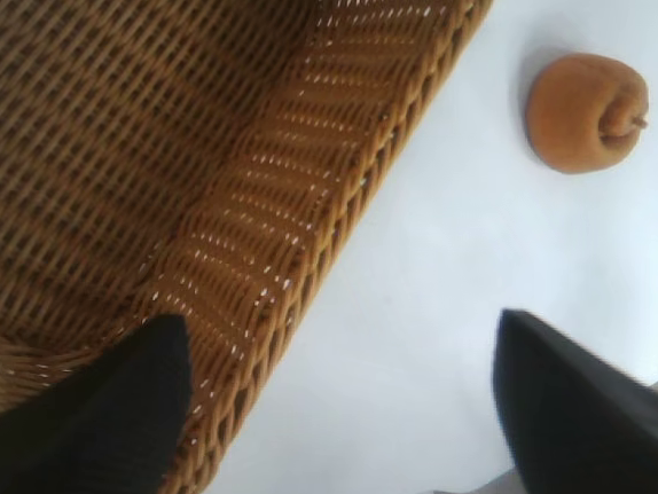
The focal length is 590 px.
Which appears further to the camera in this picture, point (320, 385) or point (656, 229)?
point (656, 229)

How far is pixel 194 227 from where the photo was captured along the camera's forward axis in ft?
0.895

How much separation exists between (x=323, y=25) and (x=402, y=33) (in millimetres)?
53

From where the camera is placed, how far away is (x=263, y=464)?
0.350m

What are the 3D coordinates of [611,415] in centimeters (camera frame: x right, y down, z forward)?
(3.7, 2.2, 7.8)

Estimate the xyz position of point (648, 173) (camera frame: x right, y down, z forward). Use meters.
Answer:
(0.269, -0.062, 0.491)

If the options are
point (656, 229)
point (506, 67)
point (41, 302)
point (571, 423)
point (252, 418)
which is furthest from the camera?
point (656, 229)

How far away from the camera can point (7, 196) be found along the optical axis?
24.2 cm

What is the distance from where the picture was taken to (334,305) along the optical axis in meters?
0.354

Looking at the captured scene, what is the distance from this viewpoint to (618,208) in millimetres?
479

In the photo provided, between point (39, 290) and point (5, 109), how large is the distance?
0.244ft

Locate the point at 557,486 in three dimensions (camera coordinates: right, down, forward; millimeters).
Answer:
(37, 38, 96)

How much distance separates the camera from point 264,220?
24.9cm

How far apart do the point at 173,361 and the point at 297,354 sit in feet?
0.781

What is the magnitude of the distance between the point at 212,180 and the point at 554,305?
11.94 inches

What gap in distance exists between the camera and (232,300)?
9.37 inches

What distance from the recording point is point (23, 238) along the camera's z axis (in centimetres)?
24.7

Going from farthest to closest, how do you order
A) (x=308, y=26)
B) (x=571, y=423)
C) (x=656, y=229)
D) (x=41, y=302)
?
(x=656, y=229) → (x=308, y=26) → (x=41, y=302) → (x=571, y=423)

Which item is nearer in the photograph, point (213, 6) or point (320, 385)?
point (213, 6)

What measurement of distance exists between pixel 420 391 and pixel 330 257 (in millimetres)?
211

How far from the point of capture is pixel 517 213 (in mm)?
420

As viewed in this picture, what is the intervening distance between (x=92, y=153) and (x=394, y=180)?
0.174 m

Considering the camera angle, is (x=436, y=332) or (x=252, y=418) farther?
(x=436, y=332)
